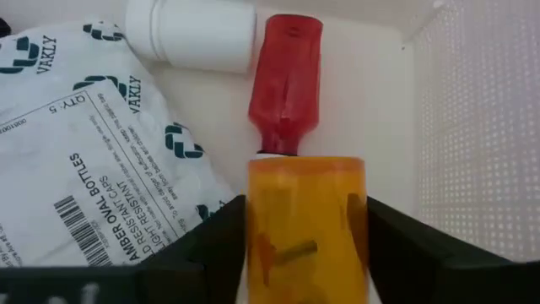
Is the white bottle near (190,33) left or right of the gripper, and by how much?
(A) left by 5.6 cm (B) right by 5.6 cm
A
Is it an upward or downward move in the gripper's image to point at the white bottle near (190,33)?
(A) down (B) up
B
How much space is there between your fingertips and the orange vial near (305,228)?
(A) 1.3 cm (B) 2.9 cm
B
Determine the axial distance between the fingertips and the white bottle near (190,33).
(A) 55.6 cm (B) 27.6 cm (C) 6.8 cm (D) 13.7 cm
C
